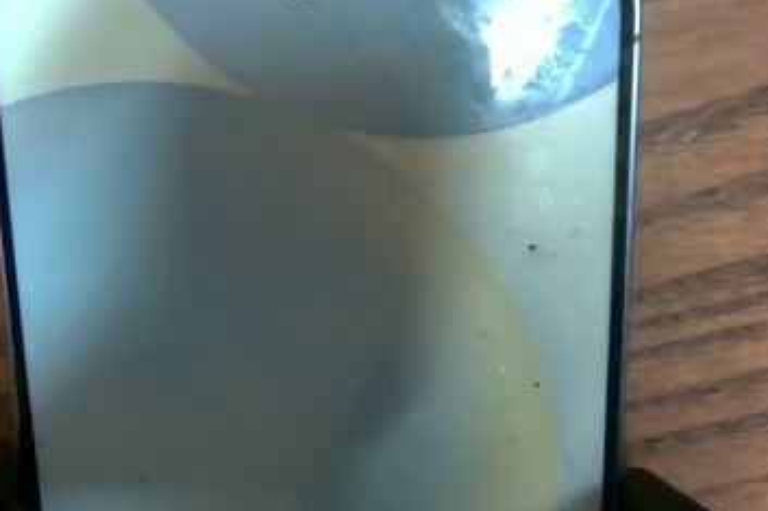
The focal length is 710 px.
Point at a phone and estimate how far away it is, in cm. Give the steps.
Pixel: (314, 114)
Edges: (5, 286), (630, 279)
Span in the image = √((630 - 5)² + (286 - 279)²) = 625 px
Real span ≈ 7.6 cm
Depth = focal length × real span / span in the image = 710 × 7.6 / 625 = 8.6 cm
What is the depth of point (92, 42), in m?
0.08
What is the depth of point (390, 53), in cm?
8.0
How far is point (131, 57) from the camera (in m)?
0.08
